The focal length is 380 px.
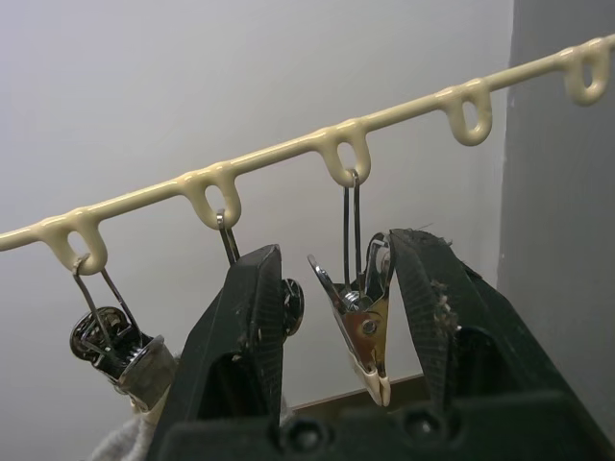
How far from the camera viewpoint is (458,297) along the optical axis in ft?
0.232

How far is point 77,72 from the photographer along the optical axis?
669mm

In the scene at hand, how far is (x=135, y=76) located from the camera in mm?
689

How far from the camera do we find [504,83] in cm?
13.9

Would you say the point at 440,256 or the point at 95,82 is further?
the point at 95,82

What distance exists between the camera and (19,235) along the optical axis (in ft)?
0.432

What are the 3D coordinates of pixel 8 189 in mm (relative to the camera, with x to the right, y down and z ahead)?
(-567, -71, 705)

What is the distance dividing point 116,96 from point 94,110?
0.049 m

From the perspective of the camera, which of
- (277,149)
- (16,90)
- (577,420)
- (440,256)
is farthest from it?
(16,90)

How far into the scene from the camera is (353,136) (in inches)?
5.50

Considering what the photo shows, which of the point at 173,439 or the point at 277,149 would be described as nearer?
the point at 173,439

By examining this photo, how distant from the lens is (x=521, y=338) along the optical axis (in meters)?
0.065

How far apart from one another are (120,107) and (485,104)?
0.717 m

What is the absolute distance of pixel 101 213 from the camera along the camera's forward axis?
5.22 inches

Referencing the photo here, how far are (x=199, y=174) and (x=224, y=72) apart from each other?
0.650m

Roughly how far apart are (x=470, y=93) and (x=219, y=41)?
666 millimetres

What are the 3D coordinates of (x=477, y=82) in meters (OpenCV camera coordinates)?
(0.062, -0.054, 0.139)

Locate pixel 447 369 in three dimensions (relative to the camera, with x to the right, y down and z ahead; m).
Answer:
(0.025, 0.025, 0.067)

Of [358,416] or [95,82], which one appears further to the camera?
[95,82]

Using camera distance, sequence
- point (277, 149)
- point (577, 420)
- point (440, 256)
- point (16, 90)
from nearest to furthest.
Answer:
point (577, 420)
point (440, 256)
point (277, 149)
point (16, 90)

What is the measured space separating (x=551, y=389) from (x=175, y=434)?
6.1 centimetres

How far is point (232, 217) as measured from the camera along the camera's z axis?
14.4cm

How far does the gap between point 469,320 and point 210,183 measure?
0.328 ft
